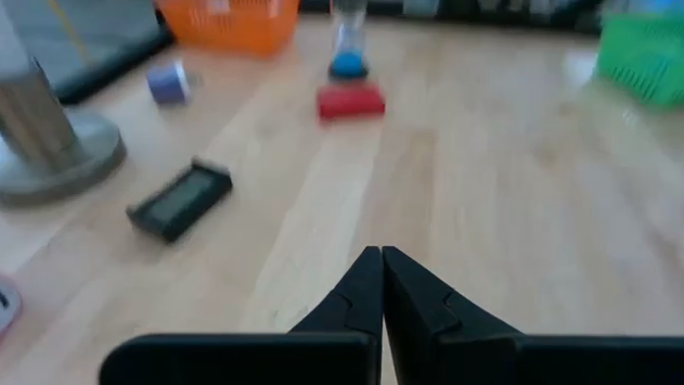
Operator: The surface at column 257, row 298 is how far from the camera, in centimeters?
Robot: 19.4 centimeters from the camera.
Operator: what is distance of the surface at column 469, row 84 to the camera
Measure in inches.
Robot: It's about 14.9 inches away.
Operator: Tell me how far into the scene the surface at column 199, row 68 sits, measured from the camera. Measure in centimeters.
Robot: 40.8 centimeters or so.
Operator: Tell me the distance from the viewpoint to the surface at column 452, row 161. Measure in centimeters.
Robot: Its depth is about 28.1 centimeters.
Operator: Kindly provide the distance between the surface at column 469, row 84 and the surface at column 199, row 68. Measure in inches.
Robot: Just about 12.0 inches.
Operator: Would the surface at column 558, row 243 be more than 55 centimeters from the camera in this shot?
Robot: nope
